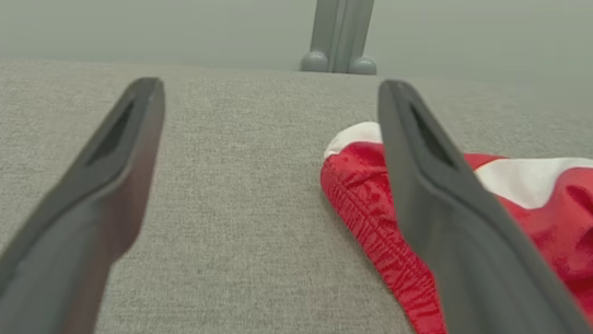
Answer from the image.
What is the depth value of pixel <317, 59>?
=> 76.8 cm
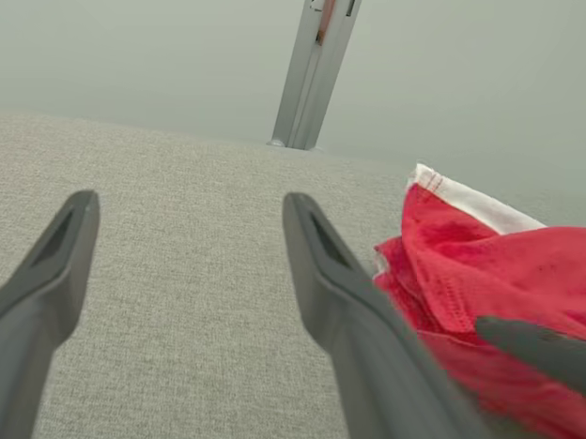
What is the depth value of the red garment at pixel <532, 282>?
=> 29.3 cm
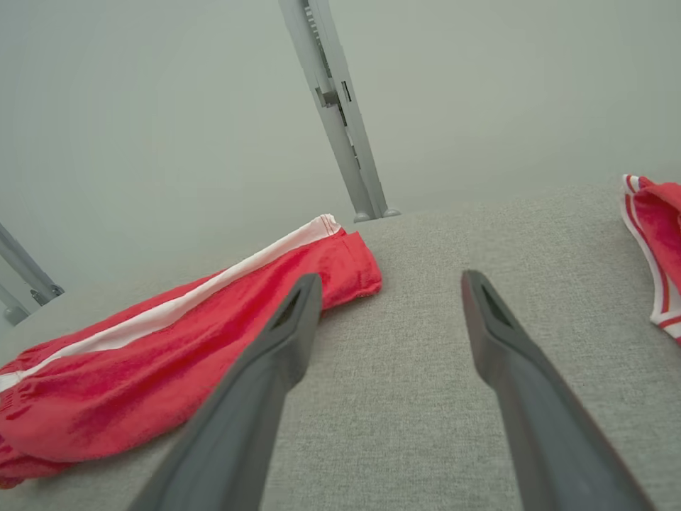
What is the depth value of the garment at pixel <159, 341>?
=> 29.9 cm
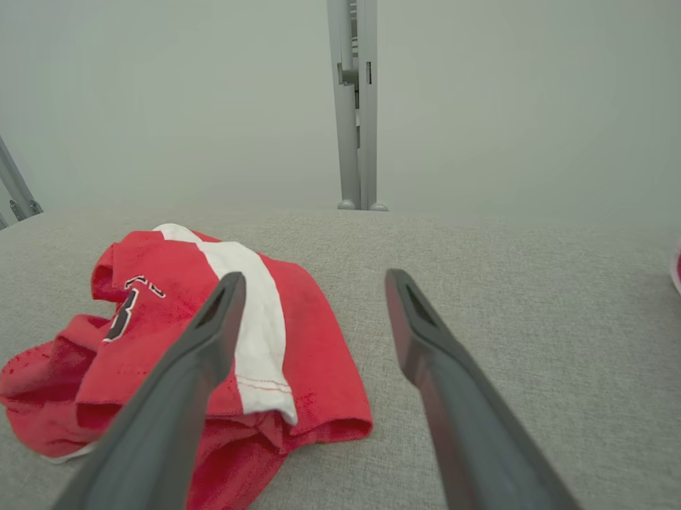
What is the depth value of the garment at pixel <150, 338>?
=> 15.7 cm
